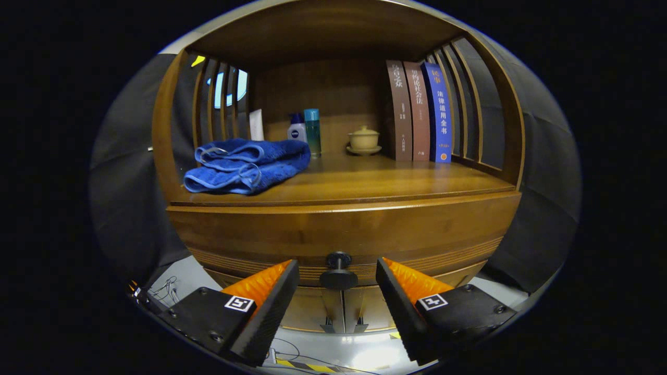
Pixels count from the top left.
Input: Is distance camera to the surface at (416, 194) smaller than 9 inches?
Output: yes
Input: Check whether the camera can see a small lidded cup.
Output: yes
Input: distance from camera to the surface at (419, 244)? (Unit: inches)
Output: around 6.2 inches
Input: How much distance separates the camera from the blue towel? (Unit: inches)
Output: around 8.0 inches
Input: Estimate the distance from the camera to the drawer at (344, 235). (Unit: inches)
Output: around 6.1 inches
